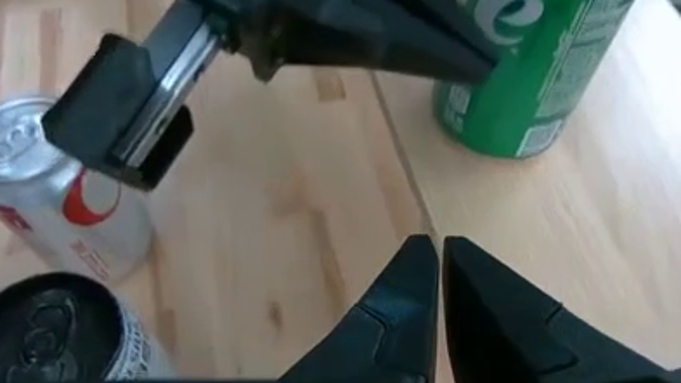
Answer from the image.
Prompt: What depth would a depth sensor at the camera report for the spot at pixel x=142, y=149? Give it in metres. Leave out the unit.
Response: 0.162

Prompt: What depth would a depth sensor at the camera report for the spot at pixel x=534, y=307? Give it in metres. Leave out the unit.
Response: 0.072

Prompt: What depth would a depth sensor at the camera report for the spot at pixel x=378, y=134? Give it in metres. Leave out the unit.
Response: 0.446

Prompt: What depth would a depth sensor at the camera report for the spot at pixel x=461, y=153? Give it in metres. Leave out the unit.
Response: 0.261

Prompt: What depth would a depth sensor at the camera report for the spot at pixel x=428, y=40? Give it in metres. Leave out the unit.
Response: 0.173

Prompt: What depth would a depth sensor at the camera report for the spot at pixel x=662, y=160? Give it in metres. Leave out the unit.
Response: 0.259

